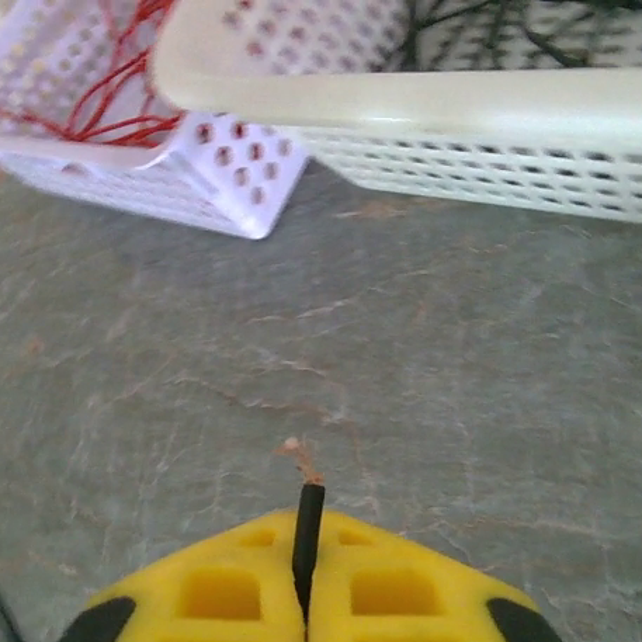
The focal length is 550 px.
Compared with the fingertips, the white basket at column 638, row 141 sits off to the side by 6.6 cm to the right.
Relative to where the jaws point in the wrist view, the white basket at column 638, row 141 is 5.9 cm up.
